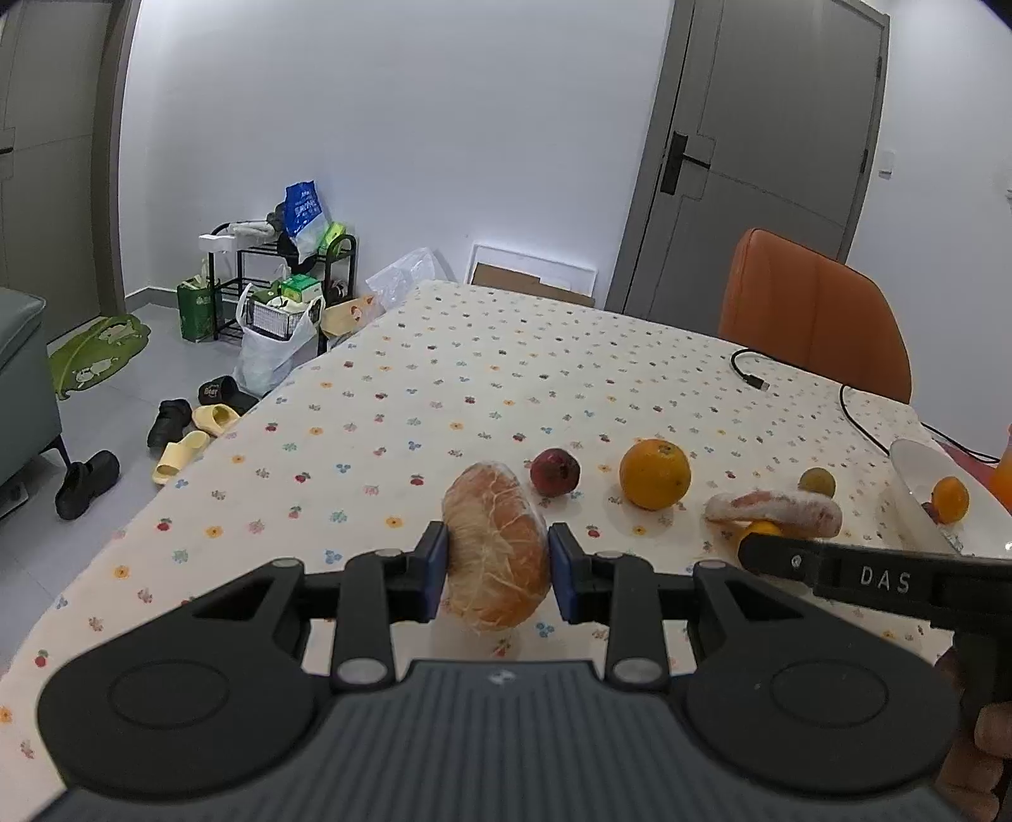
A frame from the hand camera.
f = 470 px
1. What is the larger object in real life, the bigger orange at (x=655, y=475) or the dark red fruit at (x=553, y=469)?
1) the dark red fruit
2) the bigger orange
2)
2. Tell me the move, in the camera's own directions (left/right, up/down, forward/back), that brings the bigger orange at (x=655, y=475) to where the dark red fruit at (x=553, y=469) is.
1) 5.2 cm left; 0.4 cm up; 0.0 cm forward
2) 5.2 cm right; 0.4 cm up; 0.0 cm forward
1)
